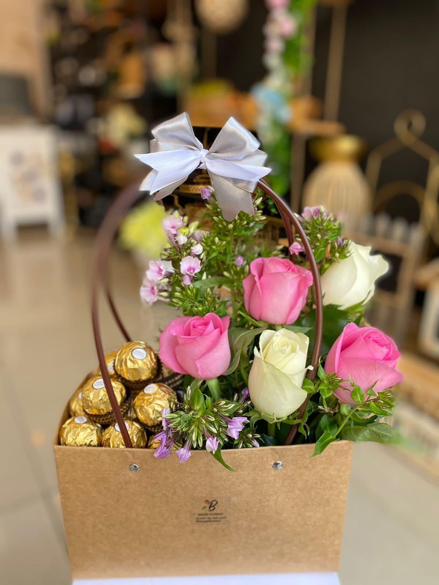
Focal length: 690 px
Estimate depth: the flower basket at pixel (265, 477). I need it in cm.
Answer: 50 cm
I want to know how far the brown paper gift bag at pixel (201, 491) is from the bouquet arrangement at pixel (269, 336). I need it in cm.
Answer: 13 cm
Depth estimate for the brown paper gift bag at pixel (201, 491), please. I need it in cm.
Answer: 50 cm
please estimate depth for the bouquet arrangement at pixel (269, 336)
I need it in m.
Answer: 0.48 m
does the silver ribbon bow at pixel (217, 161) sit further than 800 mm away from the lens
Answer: No
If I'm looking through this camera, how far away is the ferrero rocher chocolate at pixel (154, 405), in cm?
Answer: 52 cm
